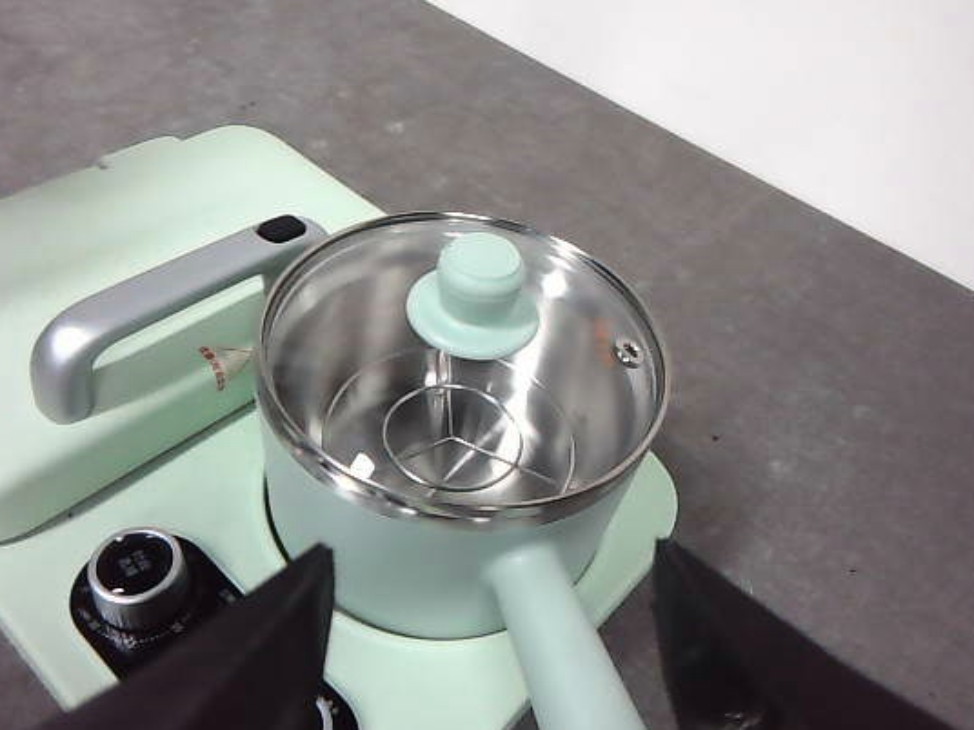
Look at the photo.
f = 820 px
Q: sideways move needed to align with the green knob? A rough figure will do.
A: Measured sideways from the fingers, the position of the green knob is 1 centimeter left.
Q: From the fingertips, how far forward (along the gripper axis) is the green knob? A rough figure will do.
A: The forward distance from the fingertips along the approach axis to the green knob is 17 centimeters.
